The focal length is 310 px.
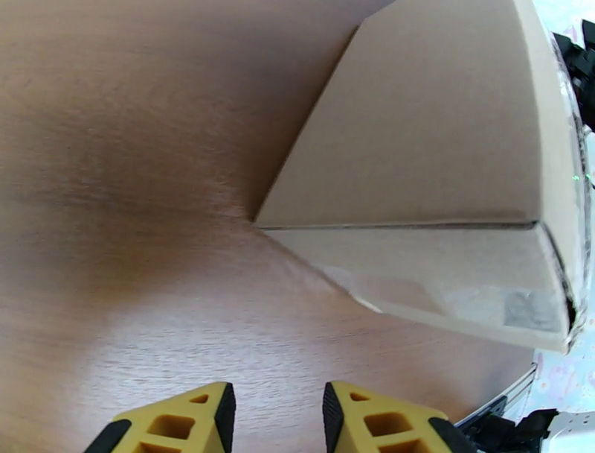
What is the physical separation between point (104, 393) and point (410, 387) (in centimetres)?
26.7

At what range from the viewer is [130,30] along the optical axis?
0.527 feet

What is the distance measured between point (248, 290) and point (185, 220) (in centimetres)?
5.9

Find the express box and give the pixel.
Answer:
[431,164]

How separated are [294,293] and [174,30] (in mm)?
204

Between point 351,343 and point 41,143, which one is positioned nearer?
point 41,143

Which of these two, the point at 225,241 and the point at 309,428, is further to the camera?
the point at 309,428

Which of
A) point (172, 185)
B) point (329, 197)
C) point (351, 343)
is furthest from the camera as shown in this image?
point (351, 343)

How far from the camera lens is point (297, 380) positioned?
0.689 feet

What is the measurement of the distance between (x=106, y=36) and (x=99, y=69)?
0.029m

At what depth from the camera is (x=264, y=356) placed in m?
0.200

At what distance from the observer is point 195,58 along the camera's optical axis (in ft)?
0.597

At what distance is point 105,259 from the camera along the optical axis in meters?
0.160

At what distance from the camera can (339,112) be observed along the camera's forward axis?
0.170m

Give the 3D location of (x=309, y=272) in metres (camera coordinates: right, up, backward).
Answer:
(0.018, -0.026, -0.214)

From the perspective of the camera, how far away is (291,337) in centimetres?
20.8

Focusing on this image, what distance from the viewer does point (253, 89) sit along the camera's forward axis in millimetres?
199

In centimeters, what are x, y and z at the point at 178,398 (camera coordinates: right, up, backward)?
(-2.9, -4.5, -7.4)
